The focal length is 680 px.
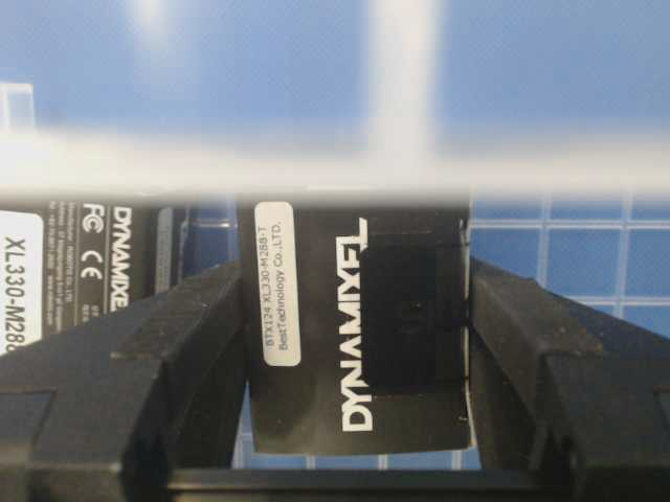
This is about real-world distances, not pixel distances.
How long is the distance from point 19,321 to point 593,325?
0.124 m

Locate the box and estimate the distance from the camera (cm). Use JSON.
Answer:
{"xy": [356, 325], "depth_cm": 13.5}

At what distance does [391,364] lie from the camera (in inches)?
5.38

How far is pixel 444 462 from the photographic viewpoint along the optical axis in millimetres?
219

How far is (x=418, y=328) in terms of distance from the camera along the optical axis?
135 millimetres

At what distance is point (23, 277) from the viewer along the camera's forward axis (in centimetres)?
15.5

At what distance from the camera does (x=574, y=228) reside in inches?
7.54

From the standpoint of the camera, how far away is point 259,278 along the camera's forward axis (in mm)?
135

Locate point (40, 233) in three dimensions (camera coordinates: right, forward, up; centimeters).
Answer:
(-6.6, 15.4, 0.6)

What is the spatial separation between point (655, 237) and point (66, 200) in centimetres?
15.5

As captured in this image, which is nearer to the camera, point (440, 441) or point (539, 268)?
point (440, 441)

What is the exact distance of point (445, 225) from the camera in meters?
0.131

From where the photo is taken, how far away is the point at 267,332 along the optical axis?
137 mm

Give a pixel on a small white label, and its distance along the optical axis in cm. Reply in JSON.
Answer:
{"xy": [277, 283], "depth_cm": 13.5}

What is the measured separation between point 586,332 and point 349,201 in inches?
2.00

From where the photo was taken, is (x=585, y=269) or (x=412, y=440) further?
(x=585, y=269)

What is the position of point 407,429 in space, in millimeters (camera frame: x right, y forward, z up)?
(16, 139, -34)
